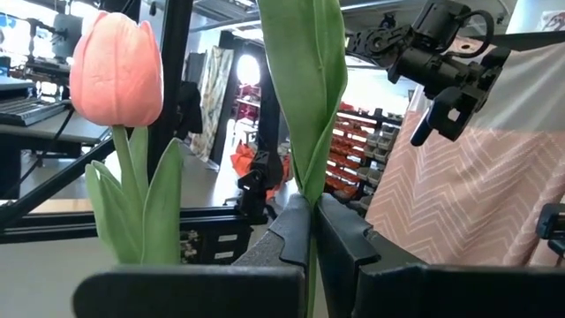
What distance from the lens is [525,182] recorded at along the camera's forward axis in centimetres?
136.2

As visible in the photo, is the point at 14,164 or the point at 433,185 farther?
the point at 433,185

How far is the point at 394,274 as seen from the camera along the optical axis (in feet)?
0.151

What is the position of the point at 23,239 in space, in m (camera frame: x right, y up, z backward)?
(-0.396, -0.118, -0.429)

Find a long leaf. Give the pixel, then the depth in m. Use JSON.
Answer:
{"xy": [305, 80], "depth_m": 0.104}

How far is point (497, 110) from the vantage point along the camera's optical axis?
1447 millimetres

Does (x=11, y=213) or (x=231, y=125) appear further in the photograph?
(x=231, y=125)

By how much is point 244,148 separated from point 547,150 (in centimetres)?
222.1

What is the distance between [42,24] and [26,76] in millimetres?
533

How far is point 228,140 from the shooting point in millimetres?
4342

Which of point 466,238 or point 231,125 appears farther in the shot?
point 231,125

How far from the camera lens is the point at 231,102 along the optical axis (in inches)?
177.11

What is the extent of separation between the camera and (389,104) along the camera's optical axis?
3628 mm

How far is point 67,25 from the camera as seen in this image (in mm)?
2680

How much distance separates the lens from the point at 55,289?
35.6cm

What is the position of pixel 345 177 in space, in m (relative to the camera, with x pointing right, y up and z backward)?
(0.811, -0.205, -3.820)

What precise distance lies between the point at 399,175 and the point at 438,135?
1.148 ft

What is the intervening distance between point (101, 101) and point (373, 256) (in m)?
0.114
